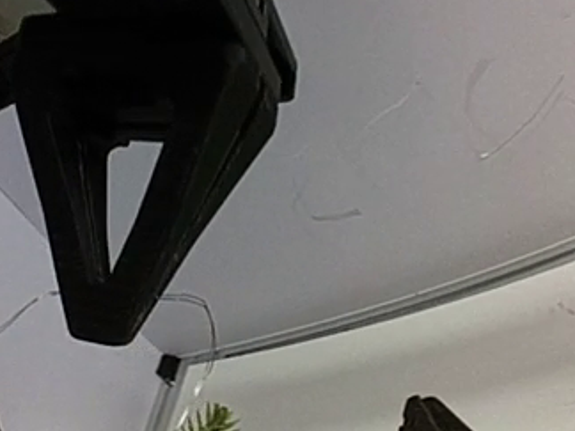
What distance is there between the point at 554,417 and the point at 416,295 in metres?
0.210

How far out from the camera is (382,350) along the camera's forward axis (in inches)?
21.82

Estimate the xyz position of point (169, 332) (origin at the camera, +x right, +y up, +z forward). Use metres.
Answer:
(-0.138, -0.142, 0.708)

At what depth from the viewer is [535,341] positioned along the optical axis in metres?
0.464

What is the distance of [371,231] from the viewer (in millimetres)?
556

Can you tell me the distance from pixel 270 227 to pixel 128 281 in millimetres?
428

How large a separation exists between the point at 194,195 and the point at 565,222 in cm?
46.6

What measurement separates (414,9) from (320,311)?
338 millimetres

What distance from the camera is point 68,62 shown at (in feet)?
0.478

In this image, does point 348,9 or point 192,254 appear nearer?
point 348,9

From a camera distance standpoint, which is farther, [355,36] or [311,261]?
[311,261]

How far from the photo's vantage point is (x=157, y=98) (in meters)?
0.149

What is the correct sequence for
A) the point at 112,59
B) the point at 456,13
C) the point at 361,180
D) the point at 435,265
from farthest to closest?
the point at 435,265
the point at 361,180
the point at 456,13
the point at 112,59

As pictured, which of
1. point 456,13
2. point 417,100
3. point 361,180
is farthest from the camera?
point 361,180

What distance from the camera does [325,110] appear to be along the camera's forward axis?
48.2cm

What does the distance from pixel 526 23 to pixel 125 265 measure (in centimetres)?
37.6

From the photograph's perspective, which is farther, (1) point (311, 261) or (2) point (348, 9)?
(1) point (311, 261)

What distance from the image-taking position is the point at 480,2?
0.406 m

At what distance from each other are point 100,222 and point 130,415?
1.853 feet

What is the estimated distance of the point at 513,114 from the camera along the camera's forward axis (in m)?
0.460

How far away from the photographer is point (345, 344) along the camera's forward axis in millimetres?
583

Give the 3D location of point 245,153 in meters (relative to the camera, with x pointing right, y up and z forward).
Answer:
(-0.011, 0.017, 0.164)

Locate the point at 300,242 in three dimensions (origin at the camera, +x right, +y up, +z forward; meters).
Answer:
(0.013, -0.025, 0.578)
